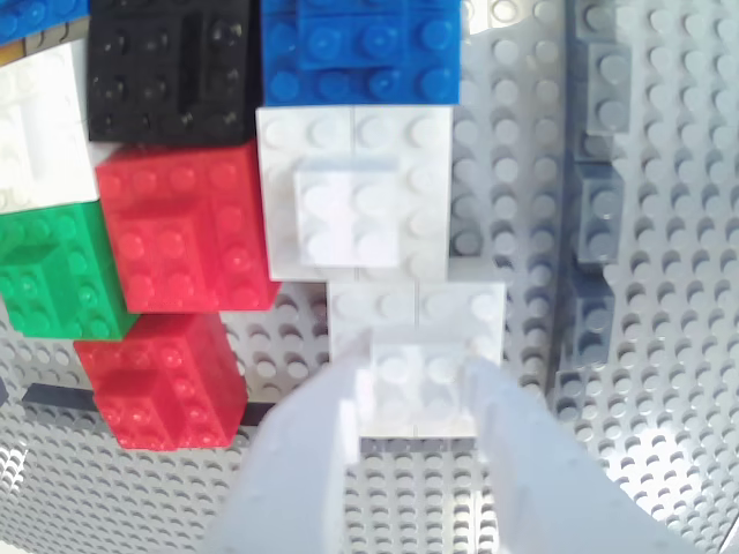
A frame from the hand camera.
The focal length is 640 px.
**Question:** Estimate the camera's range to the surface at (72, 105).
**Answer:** 3.9in

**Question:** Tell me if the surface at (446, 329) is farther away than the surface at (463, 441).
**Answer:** no

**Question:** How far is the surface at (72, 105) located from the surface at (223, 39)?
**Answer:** 1.3in

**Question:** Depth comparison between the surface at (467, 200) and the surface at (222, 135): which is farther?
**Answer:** the surface at (467, 200)

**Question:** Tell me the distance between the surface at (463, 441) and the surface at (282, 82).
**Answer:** 4.1in

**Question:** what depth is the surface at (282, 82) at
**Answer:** 3.8in

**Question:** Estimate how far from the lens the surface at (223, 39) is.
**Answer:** 3.7in

